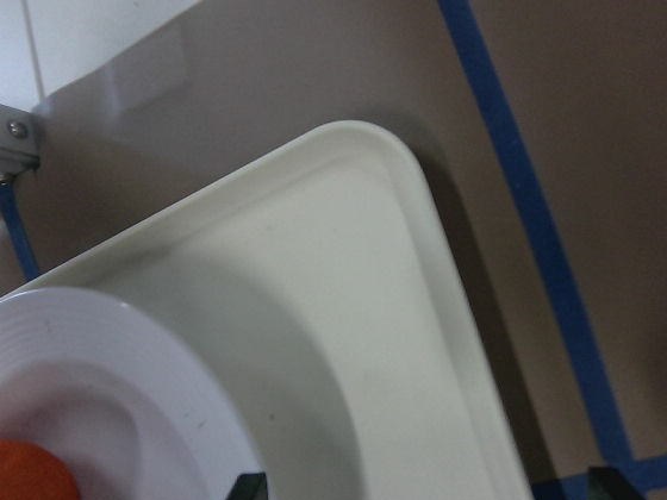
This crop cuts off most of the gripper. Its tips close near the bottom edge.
measured fingertip distance to the plate located at (101,387) (centimetres): 15.9
